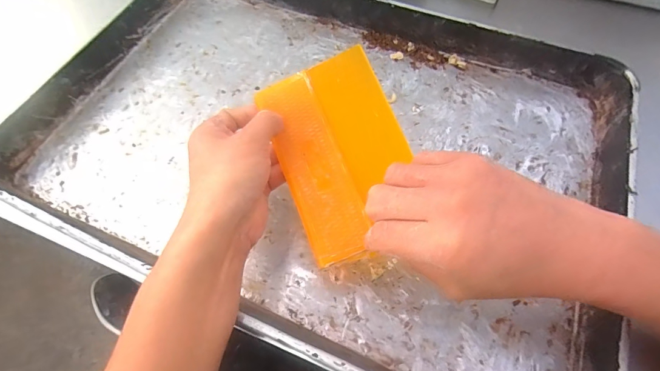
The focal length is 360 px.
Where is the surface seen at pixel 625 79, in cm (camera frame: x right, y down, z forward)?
(32.6, -11.7, 39.4)

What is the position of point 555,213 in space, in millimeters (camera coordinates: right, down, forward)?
(138, 17, 219)

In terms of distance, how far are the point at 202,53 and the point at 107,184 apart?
210 millimetres

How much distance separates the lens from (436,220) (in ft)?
0.69

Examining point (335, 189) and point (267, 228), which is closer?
point (335, 189)

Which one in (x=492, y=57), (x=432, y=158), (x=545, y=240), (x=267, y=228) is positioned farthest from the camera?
(x=492, y=57)

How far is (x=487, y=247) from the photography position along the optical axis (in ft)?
0.67

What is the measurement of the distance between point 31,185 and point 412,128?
0.42 metres

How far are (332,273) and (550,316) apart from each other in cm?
19.3

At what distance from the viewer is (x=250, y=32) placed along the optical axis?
493 millimetres

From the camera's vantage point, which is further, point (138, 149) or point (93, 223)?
point (138, 149)

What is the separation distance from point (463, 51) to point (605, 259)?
323mm

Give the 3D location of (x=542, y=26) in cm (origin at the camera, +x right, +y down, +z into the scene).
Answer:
(31.9, -23.8, 53.8)

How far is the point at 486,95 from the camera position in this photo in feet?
1.42

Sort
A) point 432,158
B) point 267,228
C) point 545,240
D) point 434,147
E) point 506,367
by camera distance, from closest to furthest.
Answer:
point 545,240
point 432,158
point 506,367
point 267,228
point 434,147

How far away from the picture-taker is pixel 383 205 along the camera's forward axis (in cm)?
23.5

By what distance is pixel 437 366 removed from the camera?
29.1 cm

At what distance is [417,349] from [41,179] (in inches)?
16.54

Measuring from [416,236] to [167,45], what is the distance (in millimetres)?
440

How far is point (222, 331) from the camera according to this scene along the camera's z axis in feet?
0.83

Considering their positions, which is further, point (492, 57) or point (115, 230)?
point (492, 57)

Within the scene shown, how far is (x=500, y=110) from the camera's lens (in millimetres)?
419

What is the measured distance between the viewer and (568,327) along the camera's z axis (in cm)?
30.4
